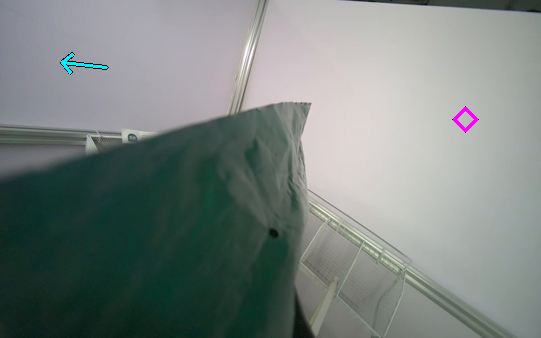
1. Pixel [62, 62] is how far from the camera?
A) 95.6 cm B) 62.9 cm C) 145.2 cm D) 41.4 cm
D
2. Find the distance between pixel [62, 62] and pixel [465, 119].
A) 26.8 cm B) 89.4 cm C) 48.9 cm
B
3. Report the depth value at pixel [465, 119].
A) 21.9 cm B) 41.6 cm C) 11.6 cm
B
